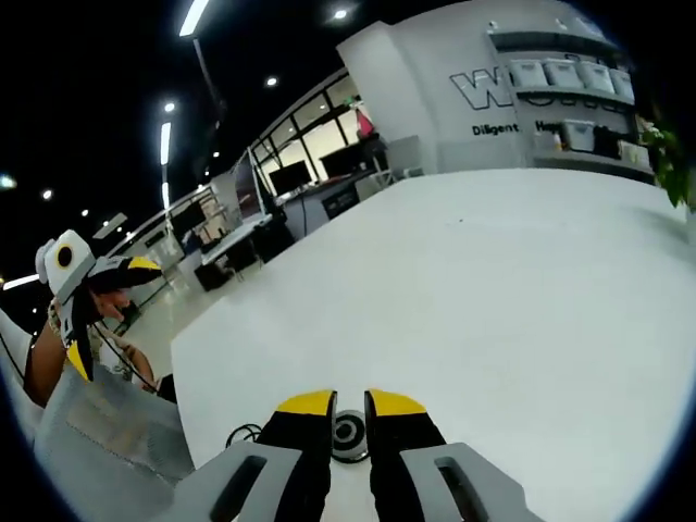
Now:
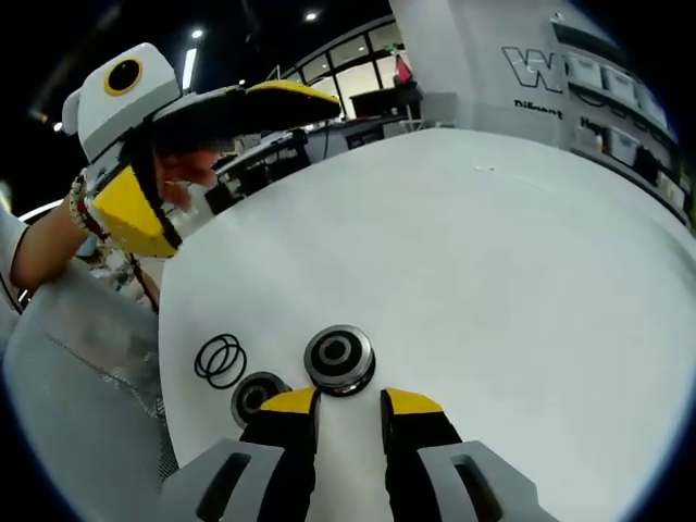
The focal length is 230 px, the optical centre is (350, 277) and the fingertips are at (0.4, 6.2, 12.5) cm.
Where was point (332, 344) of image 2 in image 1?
[341, 426]
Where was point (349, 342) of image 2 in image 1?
[355, 424]
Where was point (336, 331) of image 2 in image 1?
[344, 415]
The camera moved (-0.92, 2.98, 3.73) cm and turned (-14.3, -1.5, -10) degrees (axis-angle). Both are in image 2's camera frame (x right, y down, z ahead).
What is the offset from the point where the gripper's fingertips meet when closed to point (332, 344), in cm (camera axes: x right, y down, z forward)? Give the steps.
Match in image 1: (341, 426)
Lens distortion: too large to triangulate
Depth ≈ 13.2 cm
Right of the camera ≈ -1.1 cm
Down from the camera ≈ 4.0 cm
From the fingertips = (right, down, depth) - fingertips = (-1.1, 4.0, 13.2) - (0.4, 6.2, 12.5) = (-1.5, -2.2, 0.7) cm
Between the fingers? no
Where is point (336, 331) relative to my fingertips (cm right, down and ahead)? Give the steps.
Match in image 1: (344, 415)
Lens distortion: too large to triangulate
Depth ≈ 13.9 cm
Right of the camera = (x - centre x) * depth / focal length = (336 - 350) * 13.9 / 230 = -0.8 cm
Down from the camera = (y - centre y) * depth / focal length = (331 - 277) * 13.9 / 230 = 3.3 cm
From the fingertips = (right, down, depth) - fingertips = (-0.8, 3.3, 13.9) - (0.4, 6.2, 12.5) = (-1.2, -2.9, 1.4) cm
Between the fingers? no
